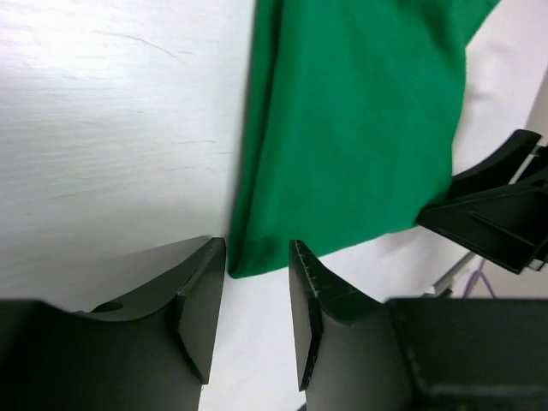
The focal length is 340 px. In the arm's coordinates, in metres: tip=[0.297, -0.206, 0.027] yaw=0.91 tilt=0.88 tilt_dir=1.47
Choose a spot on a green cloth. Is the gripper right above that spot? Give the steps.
Green cloth: at (356, 93)
Where the gripper would land: (238, 236)
Gap right in the picture: about 0.080 m
Gap up in the picture: about 0.057 m
Picture right, in the arm's axes = (cos(yaw), sin(yaw)) = (cos(0.91), sin(0.91)) = (0.614, 0.790)
Picture up, in the arm's axes = (-sin(yaw), cos(yaw)) = (-0.790, 0.614)
Move = gap right * picture right + gap up * picture up = 0.080 * (0.614, 0.790) + 0.057 * (-0.790, 0.614) = (0.004, 0.098) m
Goal = tip + move = (0.297, -0.206) + (0.004, 0.098) = (0.301, -0.108) m
Distance to move = sqrt(0.004^2 + 0.098^2) = 0.098 m
Lined up (within 0.02 m)? 0.098 >= 0.02, so no
